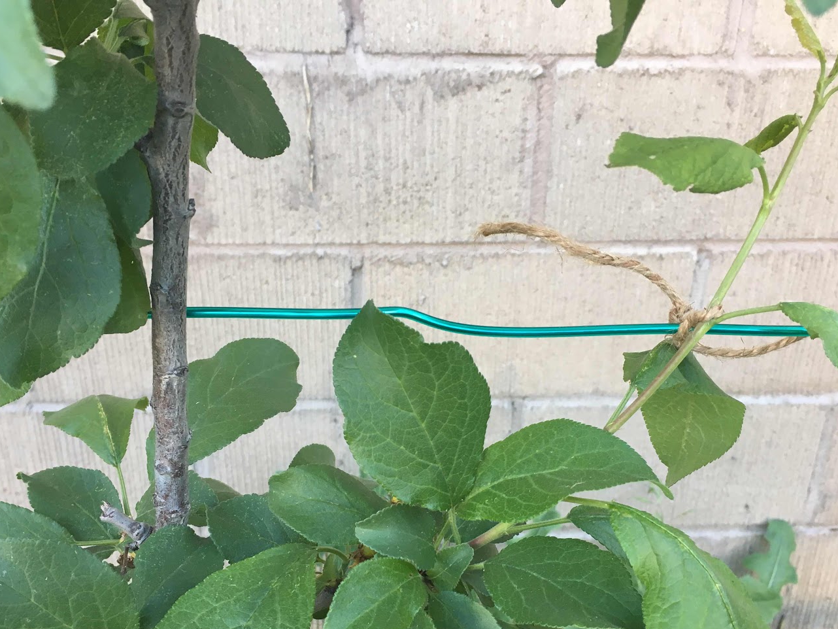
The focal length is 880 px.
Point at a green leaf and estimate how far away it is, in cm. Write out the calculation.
Pixel: (58, 290)
Edges: (16, 386), (97, 193)
Size in the image = sqrt((97 - 16)^2 + (386 - 193)^2) = 209 px
Actual size ≈ 8.4 cm
Distance = focal length * actual size / size in the image = 880 * 8.4 / 209 = 35.4 cm
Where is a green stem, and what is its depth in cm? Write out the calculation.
Pixel: (733, 270)
Edges: (616, 430), (823, 82)
Size in the image = sqrt((823 - 616)^2 + (430 - 82)^2) = 405 px
Actual size ≈ 19.6 cm
Distance = focal length * actual size / size in the image = 880 * 19.6 / 405 = 42.6 cm
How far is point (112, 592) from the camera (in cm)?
38.1
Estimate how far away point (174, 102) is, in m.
0.345
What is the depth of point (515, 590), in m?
0.375
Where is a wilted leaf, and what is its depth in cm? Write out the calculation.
Pixel: (688, 160)
Edges: (611, 152), (761, 165)
Size in the image = sqrt((761 - 611)^2 + (165 - 152)^2) = 151 px
Actual size ≈ 5.9 cm
Distance = focal length * actual size / size in the image = 880 * 5.9 / 151 = 34.4 cm
